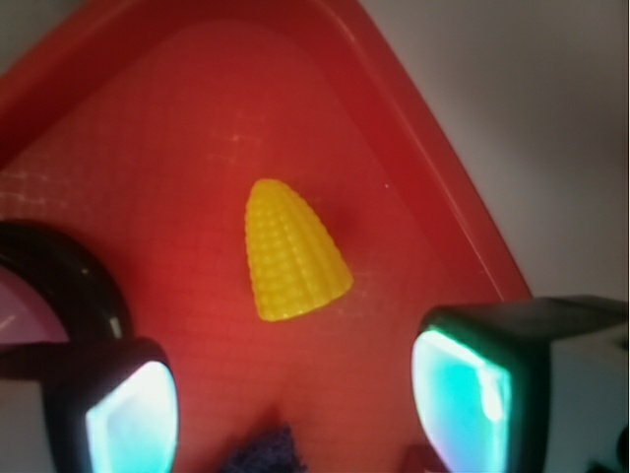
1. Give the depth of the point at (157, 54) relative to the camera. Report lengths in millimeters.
107 mm.
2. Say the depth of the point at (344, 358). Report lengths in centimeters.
12.6 cm.
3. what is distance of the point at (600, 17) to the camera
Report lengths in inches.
4.7 in.
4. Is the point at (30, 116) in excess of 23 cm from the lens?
No.
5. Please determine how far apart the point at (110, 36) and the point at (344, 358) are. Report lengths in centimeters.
14.0 cm.
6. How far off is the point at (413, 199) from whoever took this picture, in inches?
4.8 in.
